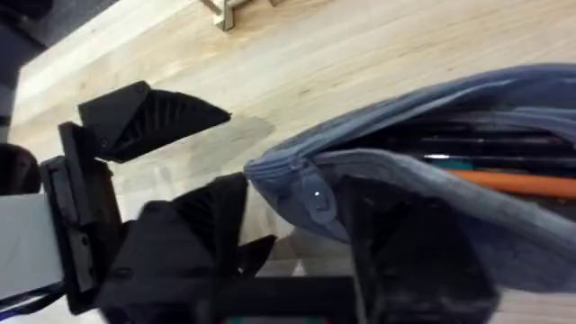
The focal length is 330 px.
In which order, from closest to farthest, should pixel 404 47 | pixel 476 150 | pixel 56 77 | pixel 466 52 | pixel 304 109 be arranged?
pixel 476 150 → pixel 466 52 → pixel 404 47 → pixel 304 109 → pixel 56 77

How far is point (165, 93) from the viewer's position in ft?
0.80

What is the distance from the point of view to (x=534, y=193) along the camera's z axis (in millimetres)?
174

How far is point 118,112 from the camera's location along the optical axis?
0.770ft

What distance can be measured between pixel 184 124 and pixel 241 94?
106 mm

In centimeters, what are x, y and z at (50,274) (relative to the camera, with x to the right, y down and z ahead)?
(-14.3, 7.0, 19.5)

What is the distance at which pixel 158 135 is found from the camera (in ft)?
0.81

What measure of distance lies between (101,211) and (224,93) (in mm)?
182

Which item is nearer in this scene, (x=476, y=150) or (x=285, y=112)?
(x=476, y=150)

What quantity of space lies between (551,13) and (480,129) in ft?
0.34

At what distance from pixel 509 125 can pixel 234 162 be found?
231 millimetres

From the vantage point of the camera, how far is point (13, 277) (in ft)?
0.59

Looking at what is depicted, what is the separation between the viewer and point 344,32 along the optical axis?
296 mm

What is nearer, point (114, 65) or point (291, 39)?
point (291, 39)

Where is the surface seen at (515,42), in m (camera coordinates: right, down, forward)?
(0.153, -0.078, 0.225)

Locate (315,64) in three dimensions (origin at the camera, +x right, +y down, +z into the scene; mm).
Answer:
(22, -86, 305)

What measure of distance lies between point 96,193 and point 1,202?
0.159 feet

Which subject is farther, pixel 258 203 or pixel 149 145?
pixel 258 203

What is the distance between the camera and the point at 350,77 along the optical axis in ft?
0.93

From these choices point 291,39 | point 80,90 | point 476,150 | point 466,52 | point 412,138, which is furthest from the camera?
point 80,90

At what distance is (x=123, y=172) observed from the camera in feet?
1.37

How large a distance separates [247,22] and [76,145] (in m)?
0.22

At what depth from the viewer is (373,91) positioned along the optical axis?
0.27 meters
